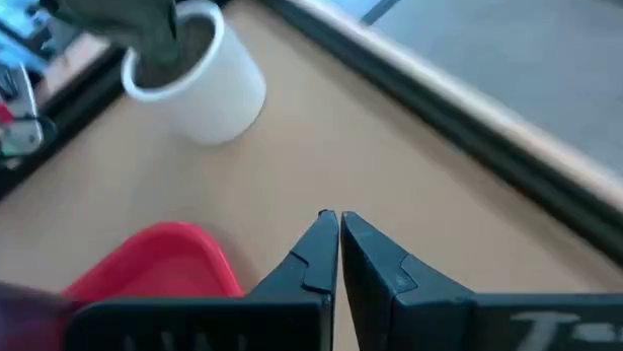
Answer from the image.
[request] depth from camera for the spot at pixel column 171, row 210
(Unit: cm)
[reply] 33.2 centimetres
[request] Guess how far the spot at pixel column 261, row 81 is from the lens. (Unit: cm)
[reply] 34.3 centimetres
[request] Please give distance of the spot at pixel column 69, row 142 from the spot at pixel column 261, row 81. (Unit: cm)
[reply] 29.9 centimetres
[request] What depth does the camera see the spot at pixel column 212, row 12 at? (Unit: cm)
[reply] 28.5 centimetres
